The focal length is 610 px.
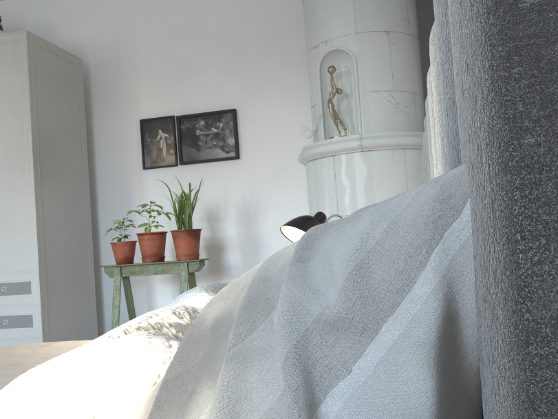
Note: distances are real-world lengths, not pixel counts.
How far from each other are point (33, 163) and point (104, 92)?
942mm

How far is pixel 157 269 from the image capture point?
11.7 feet

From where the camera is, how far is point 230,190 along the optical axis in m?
4.01

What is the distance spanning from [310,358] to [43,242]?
3433 mm

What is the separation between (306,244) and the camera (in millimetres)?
455

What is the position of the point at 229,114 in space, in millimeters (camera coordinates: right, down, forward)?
(-327, -627, 4020)

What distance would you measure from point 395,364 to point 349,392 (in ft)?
0.12

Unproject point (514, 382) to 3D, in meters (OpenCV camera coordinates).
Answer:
(0.11, 0.08, 0.28)

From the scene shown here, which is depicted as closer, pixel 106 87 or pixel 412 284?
pixel 412 284

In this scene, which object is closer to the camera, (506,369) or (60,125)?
(506,369)

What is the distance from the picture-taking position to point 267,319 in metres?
0.44

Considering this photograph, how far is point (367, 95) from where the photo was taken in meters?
3.12

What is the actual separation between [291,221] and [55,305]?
2112 millimetres

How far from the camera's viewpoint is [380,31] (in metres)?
3.14

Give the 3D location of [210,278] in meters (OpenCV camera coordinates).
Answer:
(-0.45, 0.45, 4.02)

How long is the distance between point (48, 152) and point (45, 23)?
49.0 inches

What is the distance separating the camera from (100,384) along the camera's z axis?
66 centimetres

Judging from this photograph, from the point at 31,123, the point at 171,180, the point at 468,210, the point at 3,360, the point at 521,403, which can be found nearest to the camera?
the point at 521,403

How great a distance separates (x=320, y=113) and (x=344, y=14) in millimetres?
516

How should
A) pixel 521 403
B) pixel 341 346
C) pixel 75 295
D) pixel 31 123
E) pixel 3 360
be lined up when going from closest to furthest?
pixel 521 403 < pixel 341 346 < pixel 3 360 < pixel 31 123 < pixel 75 295

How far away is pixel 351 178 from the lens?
3.07 m

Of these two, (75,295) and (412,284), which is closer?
(412,284)

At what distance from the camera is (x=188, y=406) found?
1.49ft
